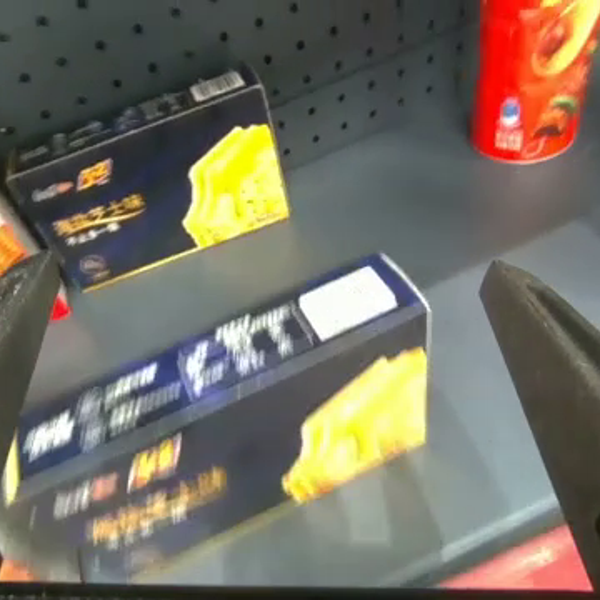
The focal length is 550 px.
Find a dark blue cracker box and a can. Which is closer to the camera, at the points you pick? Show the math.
Dark blue cracker box: pixel (239, 424), depth ≈ 20.1 cm
Can: pixel (539, 34), depth ≈ 31.0 cm
Comparison: 20.1 < 31.0
Closer to the camera: dark blue cracker box
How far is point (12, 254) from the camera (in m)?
0.340
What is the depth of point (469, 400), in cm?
28.1
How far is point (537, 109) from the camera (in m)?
0.345
